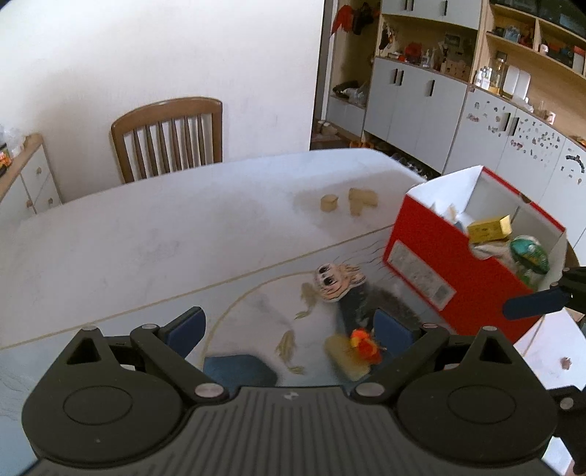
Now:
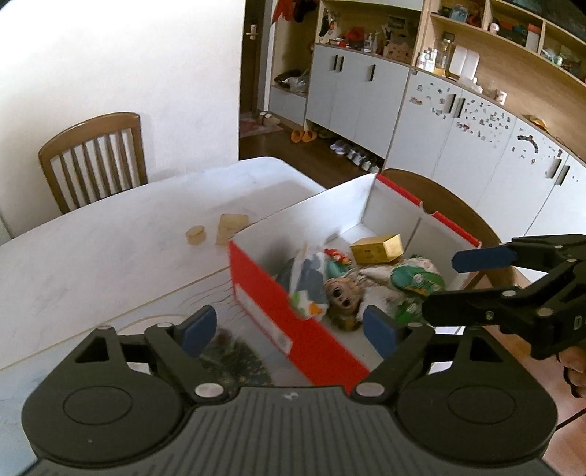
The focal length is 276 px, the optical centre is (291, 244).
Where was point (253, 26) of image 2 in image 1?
hidden
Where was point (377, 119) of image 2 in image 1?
[435, 134]
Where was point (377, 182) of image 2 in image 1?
[483, 174]
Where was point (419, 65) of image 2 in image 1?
[476, 83]
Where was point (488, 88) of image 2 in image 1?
[538, 108]
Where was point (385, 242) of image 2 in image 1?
[500, 221]
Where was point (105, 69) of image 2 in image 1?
[188, 53]
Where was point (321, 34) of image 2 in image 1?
[380, 47]
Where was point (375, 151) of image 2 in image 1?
[432, 165]
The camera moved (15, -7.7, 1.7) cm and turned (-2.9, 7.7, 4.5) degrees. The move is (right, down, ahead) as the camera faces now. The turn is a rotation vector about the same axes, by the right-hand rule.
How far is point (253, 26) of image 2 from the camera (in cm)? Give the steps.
Same point in image 1: hidden, so can't triangulate
Depth by eye ≈ 223.3 cm
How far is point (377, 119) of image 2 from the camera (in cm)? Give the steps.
Same point in image 1: (435, 134)
Lens distortion: too large to triangulate
Depth by eye ≈ 193.5 cm
